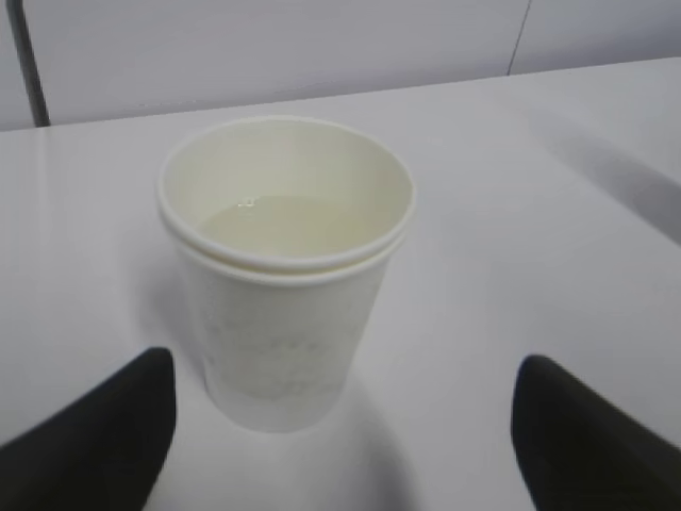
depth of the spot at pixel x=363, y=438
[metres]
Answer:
0.183 m
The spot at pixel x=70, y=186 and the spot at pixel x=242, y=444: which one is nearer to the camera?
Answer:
the spot at pixel x=242, y=444
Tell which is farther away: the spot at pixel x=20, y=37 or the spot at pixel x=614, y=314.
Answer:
the spot at pixel x=20, y=37
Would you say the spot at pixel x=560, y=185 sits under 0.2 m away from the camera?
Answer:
nope
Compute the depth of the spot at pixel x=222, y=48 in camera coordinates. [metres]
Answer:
0.355 m
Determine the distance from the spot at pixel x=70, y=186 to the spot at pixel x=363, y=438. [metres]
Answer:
0.203 m
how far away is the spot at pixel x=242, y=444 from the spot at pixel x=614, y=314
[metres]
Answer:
0.179 m
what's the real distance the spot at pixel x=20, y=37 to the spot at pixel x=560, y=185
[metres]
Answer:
0.333 m
